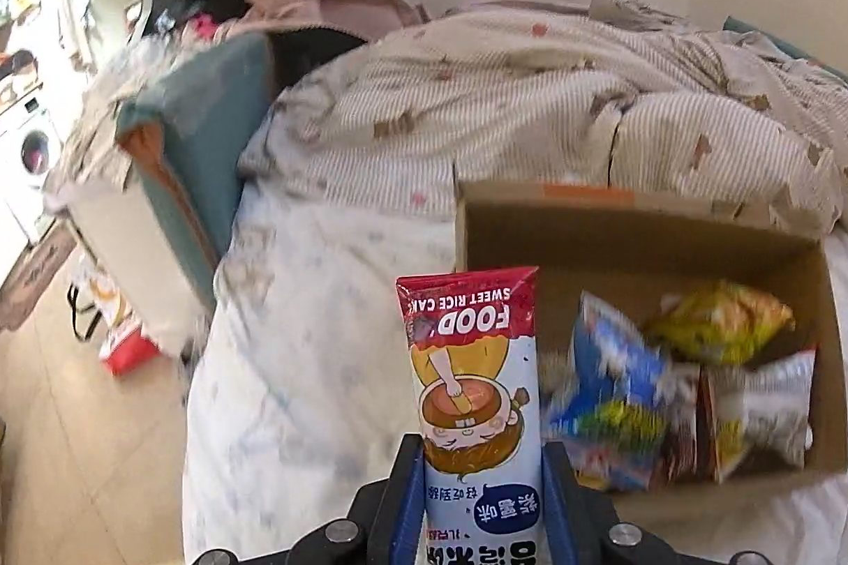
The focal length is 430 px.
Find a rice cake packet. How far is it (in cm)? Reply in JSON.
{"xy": [476, 434], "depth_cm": 11.1}
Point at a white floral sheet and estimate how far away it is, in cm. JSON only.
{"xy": [312, 385], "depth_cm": 34.2}
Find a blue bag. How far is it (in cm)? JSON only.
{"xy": [619, 392], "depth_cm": 23.4}
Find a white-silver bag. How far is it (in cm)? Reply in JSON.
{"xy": [765, 413], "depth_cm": 25.2}
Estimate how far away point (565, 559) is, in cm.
7.8
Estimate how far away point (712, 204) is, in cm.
41.4
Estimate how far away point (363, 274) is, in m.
0.431
